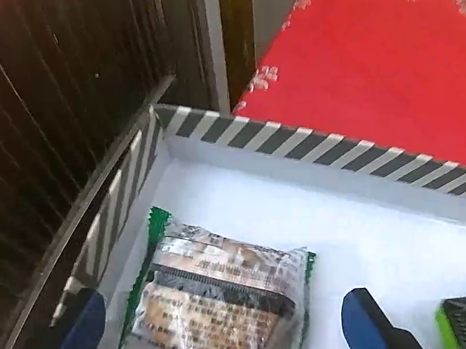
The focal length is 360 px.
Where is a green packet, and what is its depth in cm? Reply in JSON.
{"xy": [221, 303], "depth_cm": 11.9}
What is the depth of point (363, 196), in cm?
15.1
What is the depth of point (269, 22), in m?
0.627
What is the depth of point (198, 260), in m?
0.127
